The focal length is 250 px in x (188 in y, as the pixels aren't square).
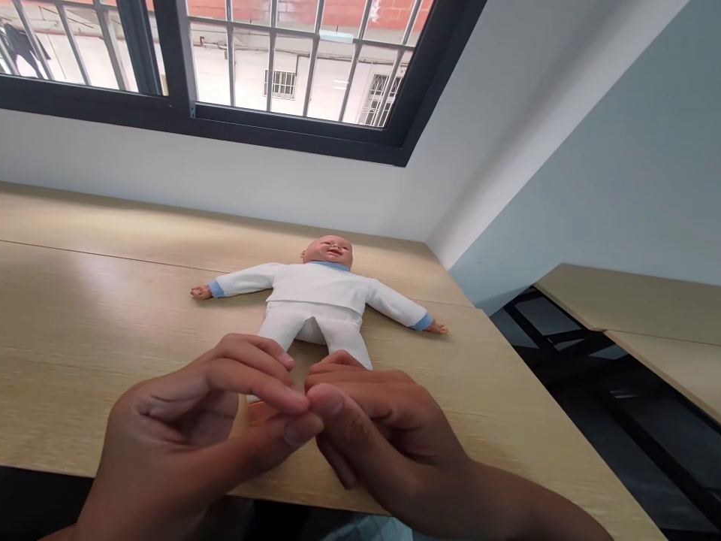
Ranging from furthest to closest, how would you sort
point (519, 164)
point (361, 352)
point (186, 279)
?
point (519, 164)
point (186, 279)
point (361, 352)

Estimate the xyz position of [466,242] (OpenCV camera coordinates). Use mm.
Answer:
(275, -99, 741)

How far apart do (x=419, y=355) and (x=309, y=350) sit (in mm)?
187

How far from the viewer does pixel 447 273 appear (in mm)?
766

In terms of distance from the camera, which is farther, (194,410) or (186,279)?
(186,279)

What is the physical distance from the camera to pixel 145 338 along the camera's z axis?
32.1 centimetres

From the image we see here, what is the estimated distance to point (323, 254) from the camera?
1.616ft

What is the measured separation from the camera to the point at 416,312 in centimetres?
49.3

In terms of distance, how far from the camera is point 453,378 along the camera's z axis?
423 mm

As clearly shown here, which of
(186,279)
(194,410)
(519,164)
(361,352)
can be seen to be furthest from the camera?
(519,164)

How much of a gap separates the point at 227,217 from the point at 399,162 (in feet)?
1.82

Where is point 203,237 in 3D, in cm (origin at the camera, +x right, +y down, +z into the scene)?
(-42.0, -11.9, 59.3)

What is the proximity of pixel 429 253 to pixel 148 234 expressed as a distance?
828 millimetres

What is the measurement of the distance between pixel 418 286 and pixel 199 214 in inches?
28.24

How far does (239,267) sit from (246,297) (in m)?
0.14

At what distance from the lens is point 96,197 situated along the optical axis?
0.64m

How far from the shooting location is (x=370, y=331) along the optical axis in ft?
1.53

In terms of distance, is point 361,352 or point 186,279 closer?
point 361,352

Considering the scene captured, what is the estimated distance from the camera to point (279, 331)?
0.33 m

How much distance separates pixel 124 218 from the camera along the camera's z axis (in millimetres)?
578

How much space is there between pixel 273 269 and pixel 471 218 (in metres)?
0.58

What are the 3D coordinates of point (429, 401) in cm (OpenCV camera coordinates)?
(2.9, 7.7, 12.0)
